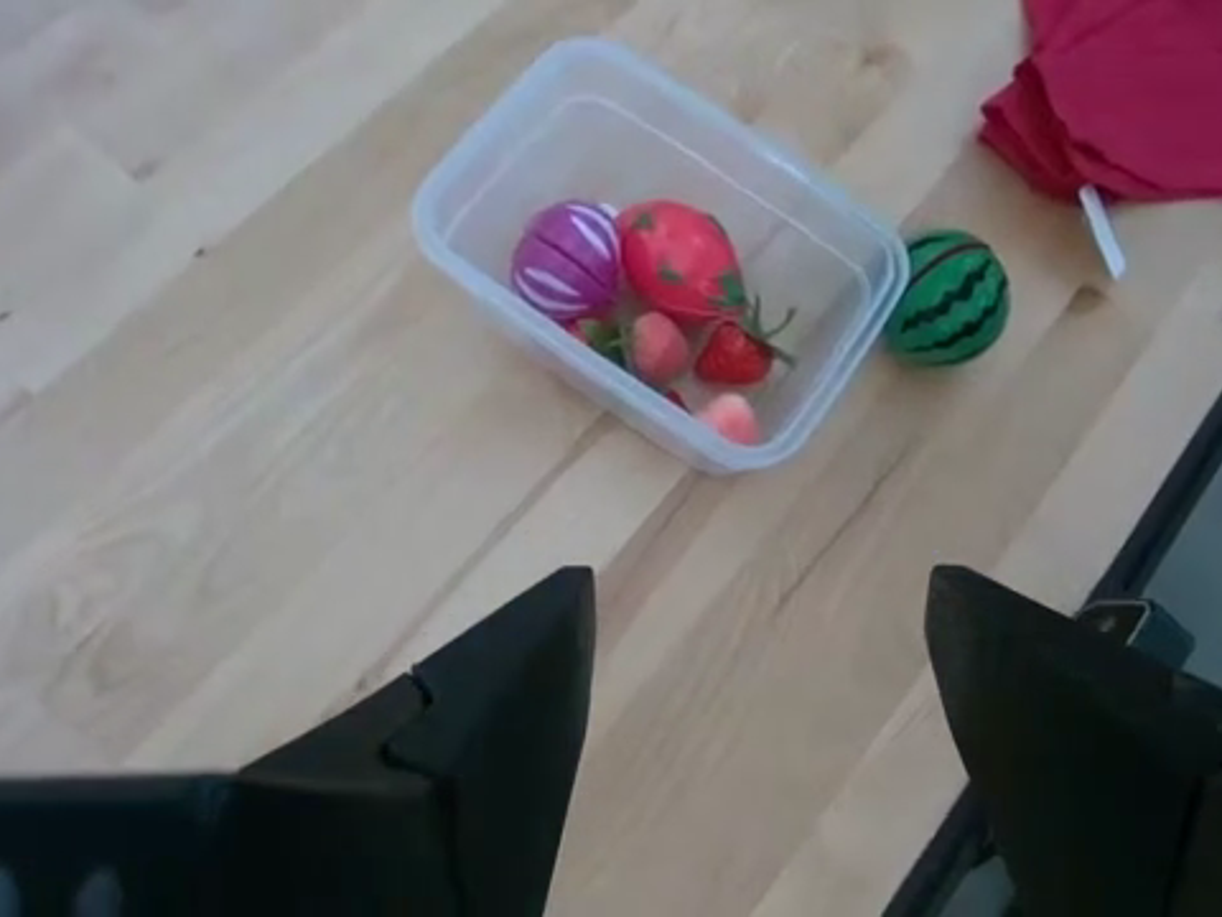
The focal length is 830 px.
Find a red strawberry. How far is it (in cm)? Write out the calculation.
Pixel: (663, 355)
Edges: (632, 325), (680, 374)
Apparent span = √((680 - 632)² + (374 - 325)²) = 69 px
Actual span ≈ 3.1 cm
Depth = focal length × actual span / apparent span = 830 × 3.1 / 69 = 37.3 cm
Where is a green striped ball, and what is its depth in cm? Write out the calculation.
Pixel: (950, 314)
Edges: (935, 364), (969, 236)
Apparent span = √((969 - 935)² + (364 - 236)²) = 132 px
Actual span ≈ 5.8 cm
Depth = focal length × actual span / apparent span = 830 × 5.8 / 132 = 36.5 cm
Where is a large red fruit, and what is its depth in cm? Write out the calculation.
Pixel: (678, 255)
Edges: (662, 199), (697, 322)
Apparent span = √((697 - 662)² + (322 - 199)²) = 128 px
Actual span ≈ 5.6 cm
Depth = focal length × actual span / apparent span = 830 × 5.6 / 128 = 36.3 cm
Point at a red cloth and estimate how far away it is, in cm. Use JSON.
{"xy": [1177, 98], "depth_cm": 45.2}
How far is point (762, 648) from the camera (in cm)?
36.5
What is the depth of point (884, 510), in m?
0.389
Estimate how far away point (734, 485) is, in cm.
38.2
